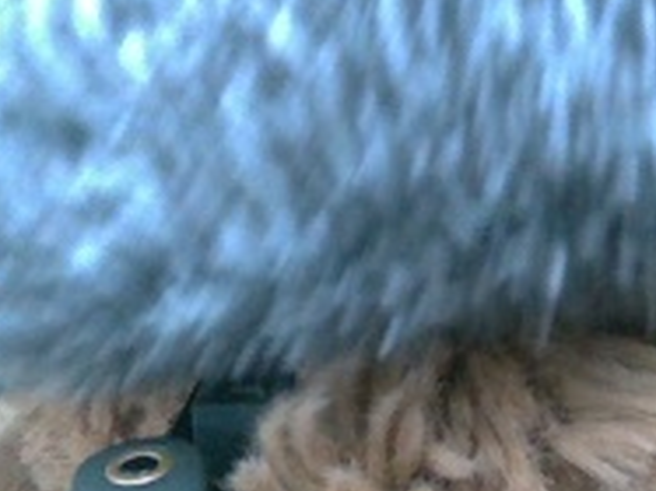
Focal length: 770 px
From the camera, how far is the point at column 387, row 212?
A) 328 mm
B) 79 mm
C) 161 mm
B
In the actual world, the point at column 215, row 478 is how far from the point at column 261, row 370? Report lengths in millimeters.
13 mm
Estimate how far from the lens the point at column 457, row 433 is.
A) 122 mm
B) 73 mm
B
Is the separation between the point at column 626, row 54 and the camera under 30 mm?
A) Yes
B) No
B
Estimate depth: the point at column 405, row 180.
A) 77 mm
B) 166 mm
A
